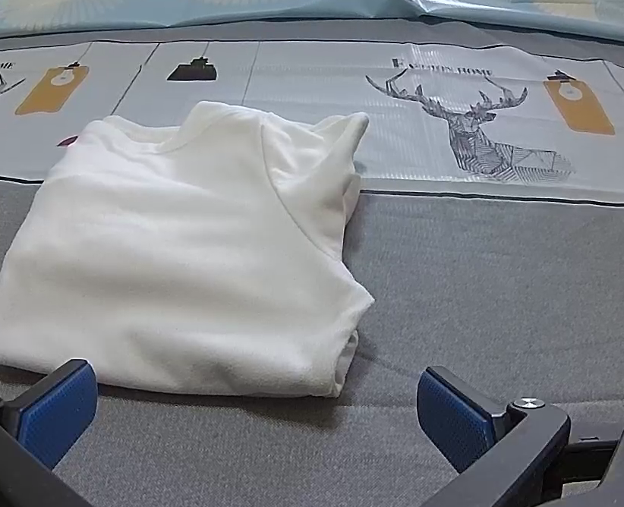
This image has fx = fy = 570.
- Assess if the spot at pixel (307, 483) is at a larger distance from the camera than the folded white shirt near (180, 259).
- No.
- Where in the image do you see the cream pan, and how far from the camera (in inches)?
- Not in frame.
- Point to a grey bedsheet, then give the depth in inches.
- (603, 304), 14.9 inches
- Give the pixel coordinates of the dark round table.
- No dark round table in this image.
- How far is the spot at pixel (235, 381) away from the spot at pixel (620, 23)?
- 33.6 inches.
